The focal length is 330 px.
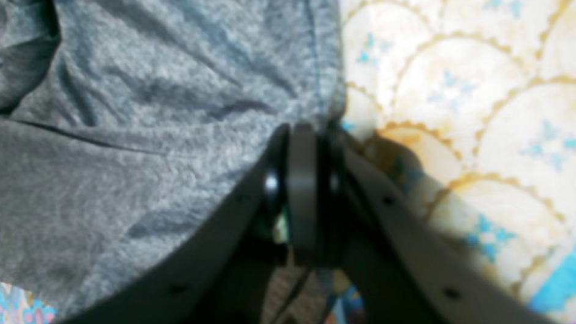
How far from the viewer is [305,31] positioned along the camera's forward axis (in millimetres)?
121

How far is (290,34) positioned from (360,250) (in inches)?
3.26

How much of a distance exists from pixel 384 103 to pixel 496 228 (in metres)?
0.054

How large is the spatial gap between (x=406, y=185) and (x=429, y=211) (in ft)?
0.037

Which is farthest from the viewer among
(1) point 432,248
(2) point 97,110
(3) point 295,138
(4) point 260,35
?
(2) point 97,110

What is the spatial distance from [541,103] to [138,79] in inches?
6.31

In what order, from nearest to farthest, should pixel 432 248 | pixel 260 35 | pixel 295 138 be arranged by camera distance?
1. pixel 432 248
2. pixel 295 138
3. pixel 260 35

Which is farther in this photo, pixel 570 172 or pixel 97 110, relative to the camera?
pixel 97 110

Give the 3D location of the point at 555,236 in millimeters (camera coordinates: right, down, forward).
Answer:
(73, 20, 85)

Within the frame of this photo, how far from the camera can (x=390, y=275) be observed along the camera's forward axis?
0.065m

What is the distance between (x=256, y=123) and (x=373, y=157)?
0.046 metres

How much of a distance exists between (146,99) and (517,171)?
155 millimetres

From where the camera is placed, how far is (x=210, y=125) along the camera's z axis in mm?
143

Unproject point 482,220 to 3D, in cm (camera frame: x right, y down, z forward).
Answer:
(5.9, 1.8, 9.7)

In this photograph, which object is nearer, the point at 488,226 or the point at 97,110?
the point at 488,226

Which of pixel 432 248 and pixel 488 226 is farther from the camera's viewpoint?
pixel 488 226

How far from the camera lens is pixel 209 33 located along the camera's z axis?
142mm

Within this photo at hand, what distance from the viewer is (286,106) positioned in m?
0.124

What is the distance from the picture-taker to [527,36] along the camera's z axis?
0.089 metres

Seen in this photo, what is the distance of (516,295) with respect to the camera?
0.297ft

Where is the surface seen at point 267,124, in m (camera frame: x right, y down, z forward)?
(-0.007, -0.014, 0.127)

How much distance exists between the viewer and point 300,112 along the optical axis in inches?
4.75

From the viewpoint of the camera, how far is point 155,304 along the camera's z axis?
53 millimetres
